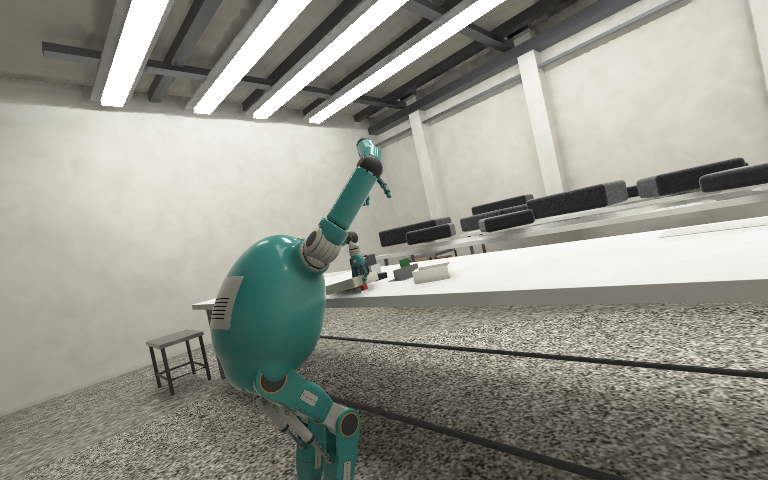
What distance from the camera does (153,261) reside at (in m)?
5.301

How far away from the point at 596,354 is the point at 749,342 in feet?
2.656

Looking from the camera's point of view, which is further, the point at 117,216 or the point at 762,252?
the point at 117,216

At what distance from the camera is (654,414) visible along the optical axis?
1.679m

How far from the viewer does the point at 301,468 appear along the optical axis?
56.83 inches

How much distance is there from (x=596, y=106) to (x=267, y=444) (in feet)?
20.577

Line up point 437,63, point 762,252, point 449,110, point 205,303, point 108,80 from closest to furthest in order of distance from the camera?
point 762,252 → point 205,303 → point 108,80 → point 437,63 → point 449,110

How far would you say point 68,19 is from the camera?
3.804 meters

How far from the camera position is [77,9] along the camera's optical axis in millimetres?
3699

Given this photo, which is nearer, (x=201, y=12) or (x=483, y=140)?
(x=201, y=12)

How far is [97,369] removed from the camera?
4698mm

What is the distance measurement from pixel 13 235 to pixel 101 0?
2.931 m

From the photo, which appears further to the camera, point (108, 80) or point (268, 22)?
point (108, 80)

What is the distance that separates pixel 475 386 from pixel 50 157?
5.787 m

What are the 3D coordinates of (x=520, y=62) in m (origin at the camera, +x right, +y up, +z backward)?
(2.303, 2.995, -6.110)

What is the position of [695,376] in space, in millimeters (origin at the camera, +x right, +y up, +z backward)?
(1647, -722, -1914)

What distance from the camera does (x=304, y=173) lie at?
24.065ft

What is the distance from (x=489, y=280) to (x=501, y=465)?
838 mm

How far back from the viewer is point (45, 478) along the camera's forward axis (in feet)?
7.720

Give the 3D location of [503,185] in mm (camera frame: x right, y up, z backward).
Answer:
(2285, 1042, -6923)

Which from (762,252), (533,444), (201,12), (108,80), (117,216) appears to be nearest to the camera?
(762,252)

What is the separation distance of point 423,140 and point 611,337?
5.898m

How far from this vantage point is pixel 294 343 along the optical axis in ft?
3.923
